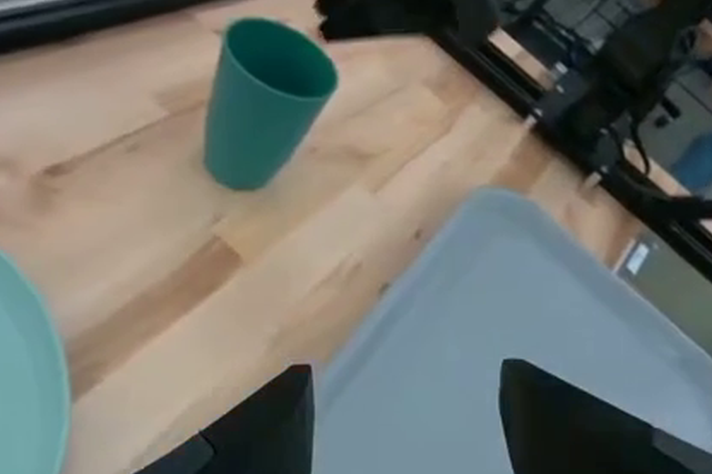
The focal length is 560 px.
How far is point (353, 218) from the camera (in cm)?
46.6
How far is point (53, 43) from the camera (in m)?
0.419
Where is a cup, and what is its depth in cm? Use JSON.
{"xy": [252, 115], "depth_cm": 35.7}
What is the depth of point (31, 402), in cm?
26.4
